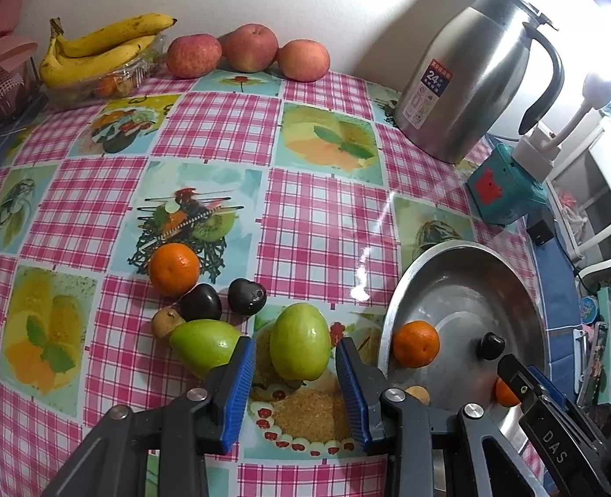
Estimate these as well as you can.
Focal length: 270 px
How far away from the viewer does the point at (x=426, y=209) sit?

26.6 cm.

Guess how far the point at (x=297, y=196) is from the lens.

23.4 cm.

Estimate depth: the point at (x=454, y=398).

18.3 cm.

For this image, determine the depth of the point at (x=452, y=227).

26.6 cm.

Find the depth of the point at (x=482, y=354).

20.0 cm.

quick check: the point at (x=221, y=389) or the point at (x=99, y=312) closer to cam?

The point at (x=221, y=389).

how far apart the point at (x=99, y=312) and the point at (x=482, y=354)

33.1 cm.

